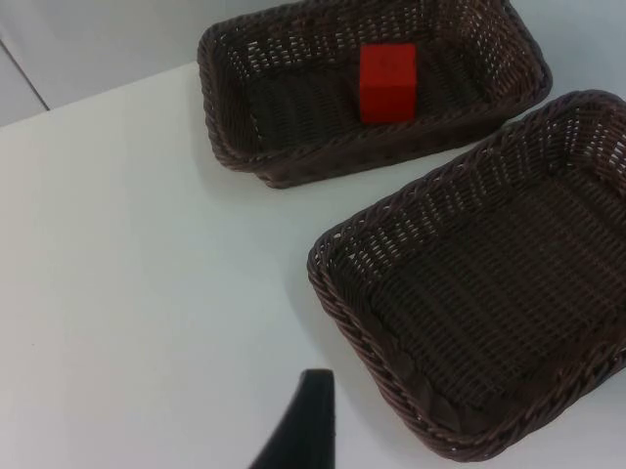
What depth does the camera see point (360, 229) at? 0.46 metres
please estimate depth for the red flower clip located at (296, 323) can't see any red flower clip
